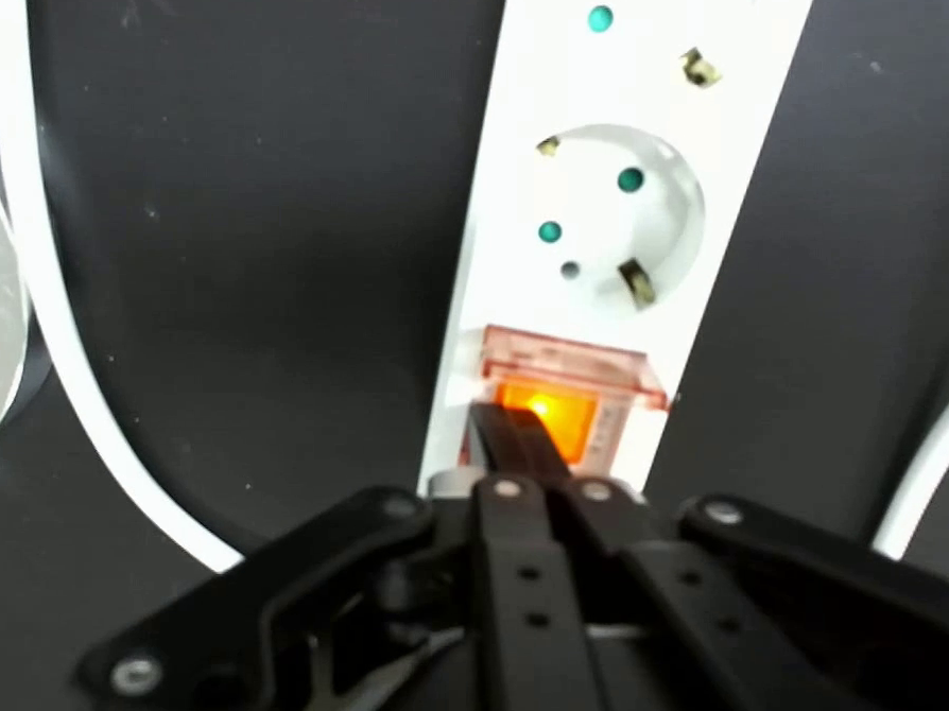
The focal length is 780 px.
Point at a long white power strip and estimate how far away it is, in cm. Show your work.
Position in the image: (640, 71)
Opposite edges: (469, 209), (723, 255)
Size in pixels = √((723 − 469)² + (255 − 209)²) = 258 px
Physical size ≈ 5.6 cm
Depth = focal length × physical size ÷ size in pixels = 780 × 5.6 ÷ 258 = 16.9 cm
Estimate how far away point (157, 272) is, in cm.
21.4
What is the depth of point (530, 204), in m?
0.179
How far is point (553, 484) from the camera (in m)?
0.134
